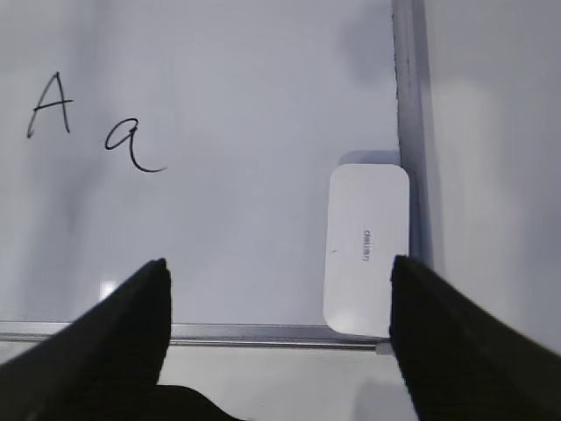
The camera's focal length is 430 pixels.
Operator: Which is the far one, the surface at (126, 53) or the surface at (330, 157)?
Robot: surface at (126, 53)
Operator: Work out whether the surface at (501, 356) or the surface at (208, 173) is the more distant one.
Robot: surface at (208, 173)
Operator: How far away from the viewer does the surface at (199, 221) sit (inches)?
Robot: 15.3
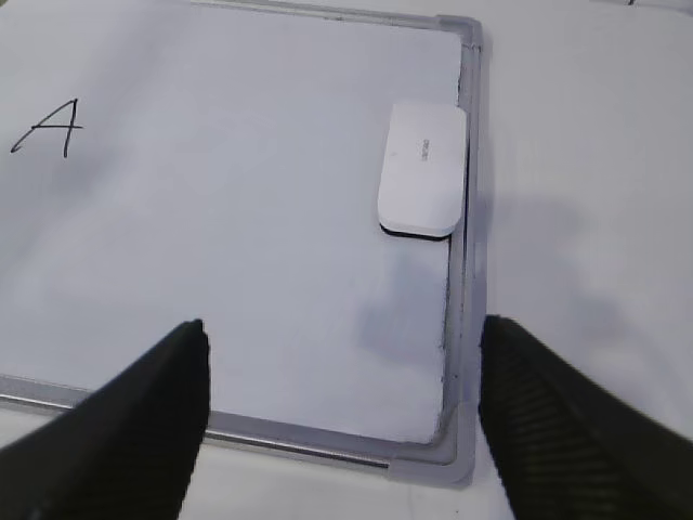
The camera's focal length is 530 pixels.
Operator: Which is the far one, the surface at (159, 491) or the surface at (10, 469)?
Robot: surface at (159, 491)
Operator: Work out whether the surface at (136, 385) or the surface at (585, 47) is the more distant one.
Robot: surface at (585, 47)
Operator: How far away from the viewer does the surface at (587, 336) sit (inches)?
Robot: 14.3
